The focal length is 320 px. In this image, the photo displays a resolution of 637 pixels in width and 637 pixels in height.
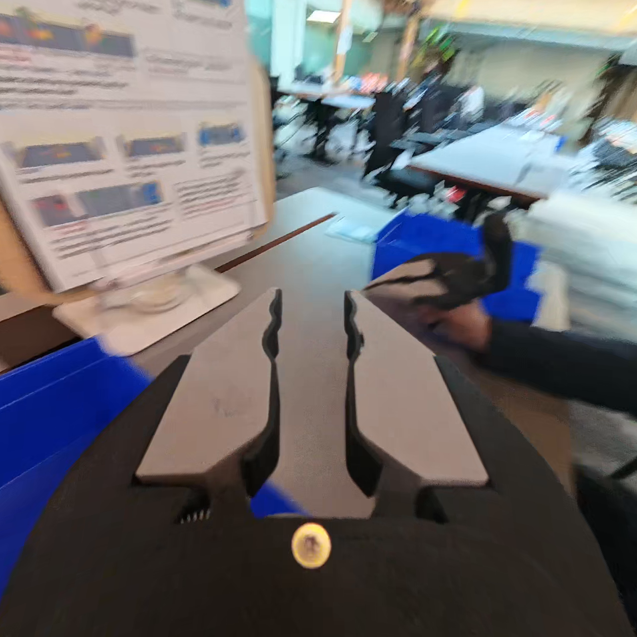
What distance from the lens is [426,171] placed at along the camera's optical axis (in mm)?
1822

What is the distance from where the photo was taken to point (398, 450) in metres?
0.068

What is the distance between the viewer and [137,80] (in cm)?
30.4

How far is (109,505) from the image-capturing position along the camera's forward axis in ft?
0.188

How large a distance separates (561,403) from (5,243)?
65.8 centimetres

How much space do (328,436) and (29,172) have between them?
1.212 ft

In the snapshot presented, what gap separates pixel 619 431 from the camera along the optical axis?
4.772 feet

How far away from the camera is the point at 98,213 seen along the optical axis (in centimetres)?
31.2

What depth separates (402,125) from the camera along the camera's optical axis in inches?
189.95

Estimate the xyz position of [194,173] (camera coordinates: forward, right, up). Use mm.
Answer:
(379, -147, 170)

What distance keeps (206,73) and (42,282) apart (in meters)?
0.276

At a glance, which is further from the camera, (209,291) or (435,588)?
(209,291)

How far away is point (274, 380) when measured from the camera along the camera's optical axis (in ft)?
0.281

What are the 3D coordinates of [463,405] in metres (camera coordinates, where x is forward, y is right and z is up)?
(0.079, 0.035, -0.021)

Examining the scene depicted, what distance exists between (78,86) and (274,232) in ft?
1.668

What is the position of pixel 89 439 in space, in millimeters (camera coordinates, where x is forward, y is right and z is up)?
(322, -232, -123)

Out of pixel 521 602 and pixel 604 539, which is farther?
pixel 604 539

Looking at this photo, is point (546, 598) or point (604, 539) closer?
point (546, 598)

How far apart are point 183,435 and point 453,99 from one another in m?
5.719

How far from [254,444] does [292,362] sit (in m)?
0.377

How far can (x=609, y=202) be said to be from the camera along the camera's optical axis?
4.948 m
